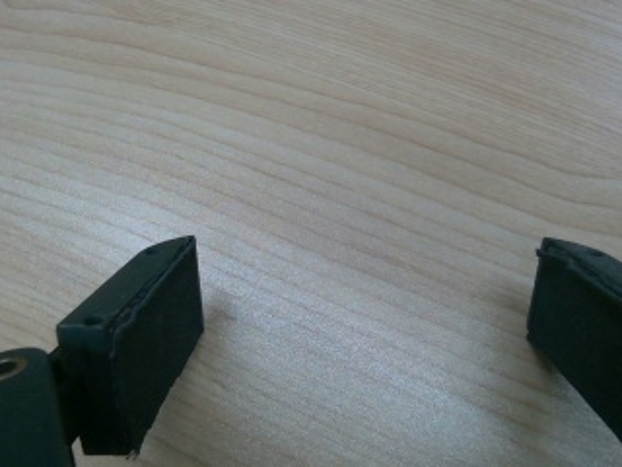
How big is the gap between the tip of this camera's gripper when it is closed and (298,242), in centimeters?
1.7

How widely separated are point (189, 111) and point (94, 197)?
0.039 m

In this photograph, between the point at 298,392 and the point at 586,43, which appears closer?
the point at 298,392

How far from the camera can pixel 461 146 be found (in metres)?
0.126

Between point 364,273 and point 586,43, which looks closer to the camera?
point 364,273

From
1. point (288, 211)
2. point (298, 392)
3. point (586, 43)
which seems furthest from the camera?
point (586, 43)

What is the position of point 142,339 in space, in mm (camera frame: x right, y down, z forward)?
(-25, 16, 65)

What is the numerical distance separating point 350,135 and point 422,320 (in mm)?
60

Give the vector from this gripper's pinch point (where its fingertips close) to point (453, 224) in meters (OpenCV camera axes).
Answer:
(0.026, -0.009, 0.002)

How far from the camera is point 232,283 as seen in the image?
0.359 feet

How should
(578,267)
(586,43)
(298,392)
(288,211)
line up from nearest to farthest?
1. (578,267)
2. (298,392)
3. (288,211)
4. (586,43)

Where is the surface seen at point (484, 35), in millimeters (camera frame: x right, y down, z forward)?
(63, -71, 149)

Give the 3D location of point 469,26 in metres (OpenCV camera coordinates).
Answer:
(0.058, -0.076, 0.152)

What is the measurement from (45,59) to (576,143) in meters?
0.179

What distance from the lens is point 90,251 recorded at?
115 mm

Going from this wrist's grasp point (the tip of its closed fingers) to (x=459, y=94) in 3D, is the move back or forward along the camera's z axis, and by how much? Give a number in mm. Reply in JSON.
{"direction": "forward", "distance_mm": 24}

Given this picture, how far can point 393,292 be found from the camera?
106 mm

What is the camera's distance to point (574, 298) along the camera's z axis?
0.239 ft

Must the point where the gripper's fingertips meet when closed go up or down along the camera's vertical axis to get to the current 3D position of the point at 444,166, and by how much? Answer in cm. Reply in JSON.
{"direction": "up", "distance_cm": 2.6}

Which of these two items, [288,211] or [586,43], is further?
[586,43]

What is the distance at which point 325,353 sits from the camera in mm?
100

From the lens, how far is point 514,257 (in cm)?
10.9

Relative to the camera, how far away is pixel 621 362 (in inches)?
2.52

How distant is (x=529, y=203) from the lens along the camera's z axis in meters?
0.116

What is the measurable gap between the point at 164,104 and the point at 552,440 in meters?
0.142

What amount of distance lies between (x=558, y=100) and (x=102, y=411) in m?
0.149

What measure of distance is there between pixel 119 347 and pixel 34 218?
0.082 m
